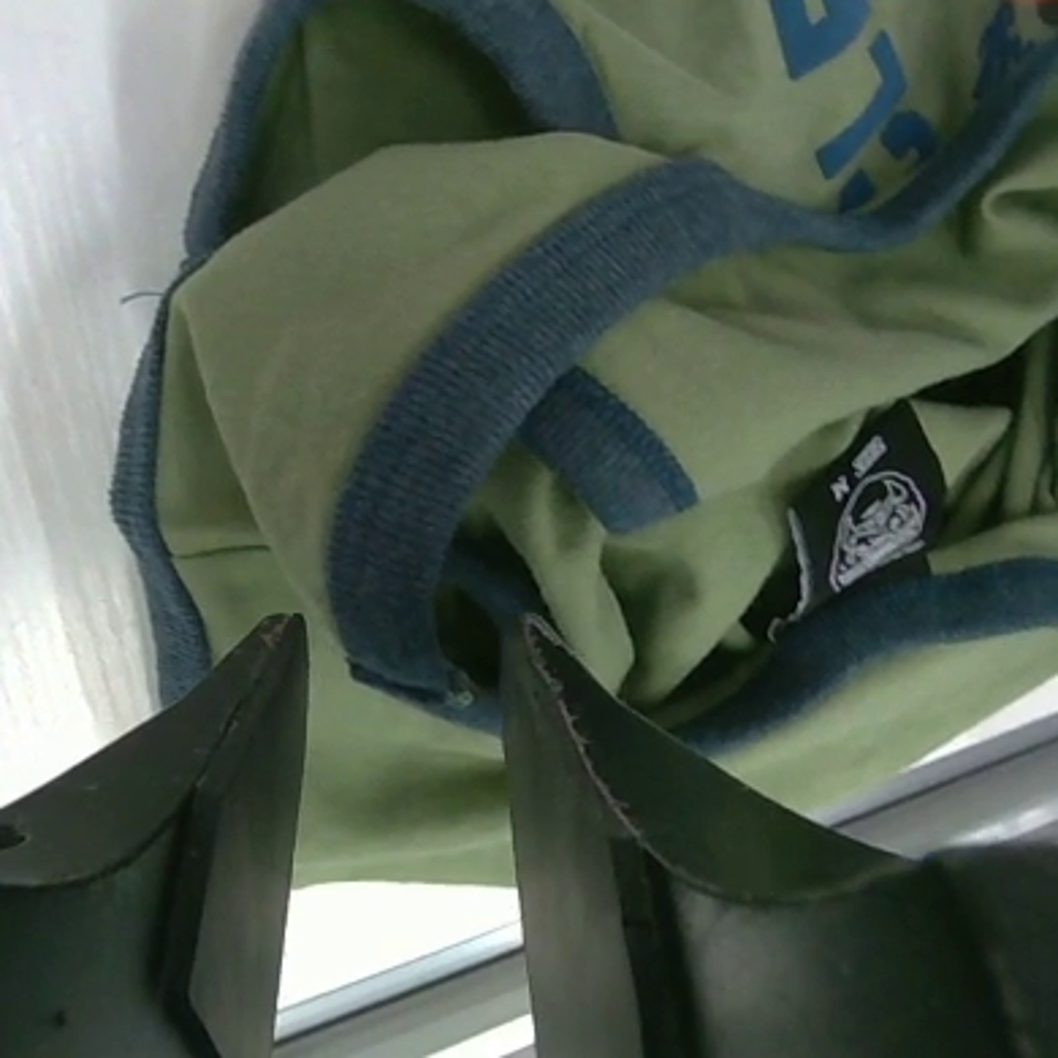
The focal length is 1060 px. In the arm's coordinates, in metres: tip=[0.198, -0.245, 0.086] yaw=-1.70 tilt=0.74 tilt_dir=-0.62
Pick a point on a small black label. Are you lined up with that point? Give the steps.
Small black label: pixel (864, 524)
Spot straight below the gripper: (400, 642)
Offset right in the image ≈ 0.095 m
Offset up in the image ≈ 0.004 m
Image right, in the arm's axes = (cos(yaw), sin(yaw)) = (cos(-1.70), sin(-1.70)) = (-0.129, -0.992)
Image up, in the arm's axes = (-sin(yaw), cos(yaw)) = (0.992, -0.129)
Move = offset right × image right + offset up × image up = 0.095 × (-0.129, -0.992) + 0.004 × (0.992, -0.129) = (-0.008, -0.095) m
New position = tip + move = (0.198, -0.245) + (-0.008, -0.095) = (0.190, -0.340) m
Distance to move = √((-0.008)² + (-0.095)²) = 0.095 m
Lined up (within 0.02 m)? 0.095 ≥ 0.02, so no
